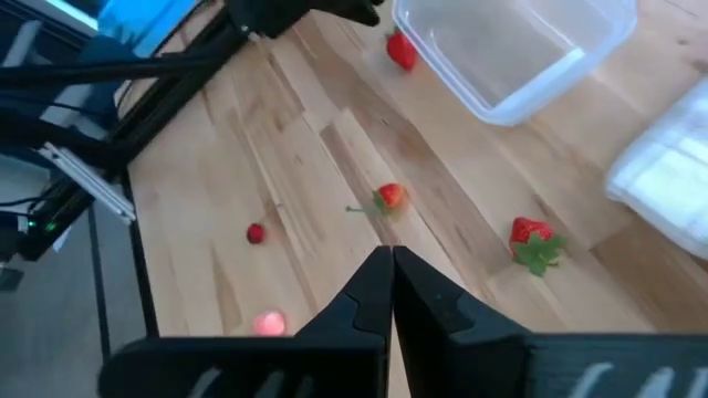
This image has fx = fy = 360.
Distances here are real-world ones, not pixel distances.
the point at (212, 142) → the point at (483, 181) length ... 0.368 m
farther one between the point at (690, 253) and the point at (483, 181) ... The point at (483, 181)
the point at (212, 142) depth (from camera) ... 0.493 m
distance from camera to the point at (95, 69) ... 0.455 m
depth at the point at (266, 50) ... 0.488 m
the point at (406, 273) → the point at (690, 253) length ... 0.250 m
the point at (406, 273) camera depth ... 0.084 m
